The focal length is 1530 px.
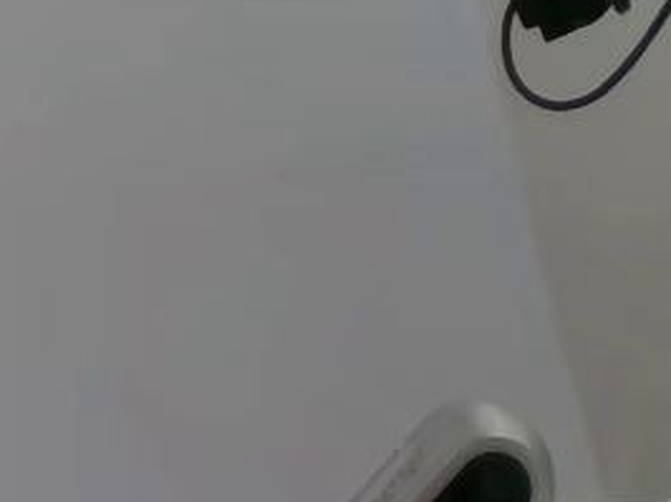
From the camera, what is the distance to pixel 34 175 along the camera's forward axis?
31.90 inches

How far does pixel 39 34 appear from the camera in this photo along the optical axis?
0.824m

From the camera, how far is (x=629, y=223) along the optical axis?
1.697 metres

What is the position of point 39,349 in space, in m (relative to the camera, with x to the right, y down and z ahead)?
(-0.155, 0.051, 0.794)

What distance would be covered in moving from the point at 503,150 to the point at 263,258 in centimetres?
13.6

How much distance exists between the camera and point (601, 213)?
1.698 m

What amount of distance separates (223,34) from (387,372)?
0.201m

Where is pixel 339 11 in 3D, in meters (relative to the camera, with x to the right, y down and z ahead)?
(0.002, -0.127, 0.825)

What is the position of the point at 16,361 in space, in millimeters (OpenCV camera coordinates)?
(-167, 58, 793)

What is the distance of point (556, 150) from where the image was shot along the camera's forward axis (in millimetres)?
1705

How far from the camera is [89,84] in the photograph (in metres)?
0.819

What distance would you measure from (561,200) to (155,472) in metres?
0.989

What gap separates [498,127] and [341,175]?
0.085 meters

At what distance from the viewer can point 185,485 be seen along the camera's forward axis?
2.562 ft

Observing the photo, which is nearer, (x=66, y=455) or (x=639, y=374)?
(x=66, y=455)

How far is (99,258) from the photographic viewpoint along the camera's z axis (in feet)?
2.632

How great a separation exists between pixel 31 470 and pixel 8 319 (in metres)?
0.081

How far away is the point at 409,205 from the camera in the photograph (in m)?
0.803

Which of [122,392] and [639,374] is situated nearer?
[122,392]

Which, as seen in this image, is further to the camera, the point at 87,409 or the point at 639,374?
the point at 639,374

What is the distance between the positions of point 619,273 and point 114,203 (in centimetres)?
97.8
